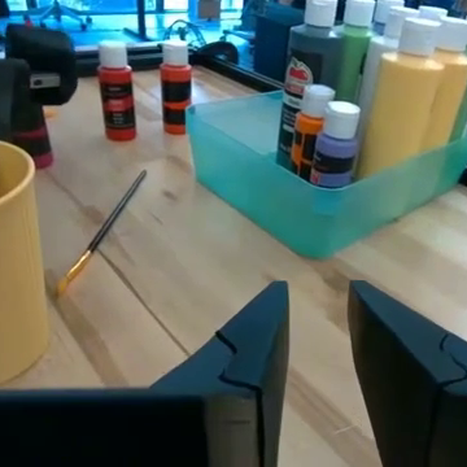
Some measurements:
Relative to my fingers, the brush at pixel (x=108, y=227) is on my left.
Measured along the approach axis, the fingertips are short of the brush at pixel (x=108, y=227) by 8.4 inches.
